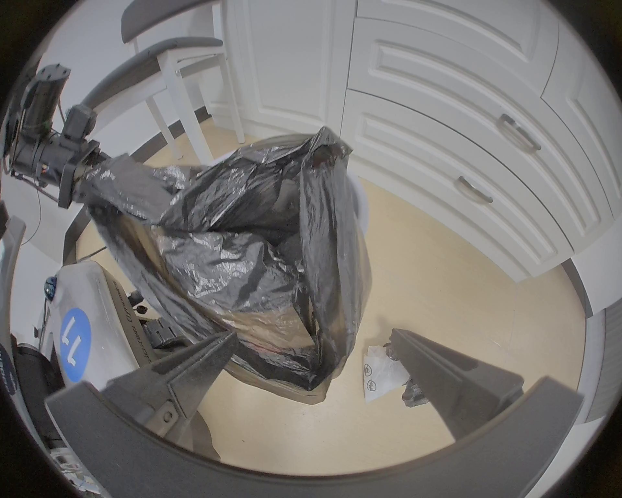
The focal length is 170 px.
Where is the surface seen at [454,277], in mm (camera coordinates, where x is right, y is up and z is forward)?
(399, -78, 375)

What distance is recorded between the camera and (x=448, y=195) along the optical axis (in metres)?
0.368

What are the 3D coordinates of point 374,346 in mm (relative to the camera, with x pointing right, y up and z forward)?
(132, -202, 309)

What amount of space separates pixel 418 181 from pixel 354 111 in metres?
0.259

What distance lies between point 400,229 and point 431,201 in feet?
0.450

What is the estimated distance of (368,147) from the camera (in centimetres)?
42.0

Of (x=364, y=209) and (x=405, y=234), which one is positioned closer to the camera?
(x=364, y=209)

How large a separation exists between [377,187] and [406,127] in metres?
0.217

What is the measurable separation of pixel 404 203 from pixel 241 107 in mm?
738

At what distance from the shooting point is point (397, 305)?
34.7cm

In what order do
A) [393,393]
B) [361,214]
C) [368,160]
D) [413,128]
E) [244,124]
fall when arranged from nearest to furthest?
[361,214], [393,393], [413,128], [368,160], [244,124]

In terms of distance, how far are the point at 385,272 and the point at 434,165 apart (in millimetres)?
302

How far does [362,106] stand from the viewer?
0.333 m

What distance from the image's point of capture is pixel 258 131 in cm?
61.5

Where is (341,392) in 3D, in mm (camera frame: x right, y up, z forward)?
(60, -282, 268)

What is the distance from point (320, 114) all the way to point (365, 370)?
0.653 m

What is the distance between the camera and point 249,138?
2.145 feet

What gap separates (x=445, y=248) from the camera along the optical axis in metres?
0.415

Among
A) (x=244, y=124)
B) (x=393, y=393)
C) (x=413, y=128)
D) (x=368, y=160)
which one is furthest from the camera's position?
(x=244, y=124)

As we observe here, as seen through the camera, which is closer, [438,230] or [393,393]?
[393,393]

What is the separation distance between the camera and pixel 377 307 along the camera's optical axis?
34.7cm

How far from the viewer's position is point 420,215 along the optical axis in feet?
1.521

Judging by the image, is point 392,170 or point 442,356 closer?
point 442,356
